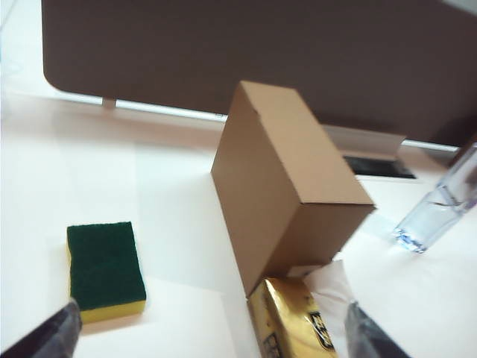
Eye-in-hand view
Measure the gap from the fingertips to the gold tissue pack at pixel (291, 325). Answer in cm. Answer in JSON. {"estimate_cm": 27.9}
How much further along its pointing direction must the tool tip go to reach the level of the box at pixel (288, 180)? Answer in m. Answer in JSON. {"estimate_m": 0.231}
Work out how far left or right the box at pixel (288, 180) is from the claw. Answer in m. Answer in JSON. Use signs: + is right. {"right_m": 0.050}
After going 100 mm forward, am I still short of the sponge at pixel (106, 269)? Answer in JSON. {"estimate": true}
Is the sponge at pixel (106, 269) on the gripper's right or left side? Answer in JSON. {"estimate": "left"}
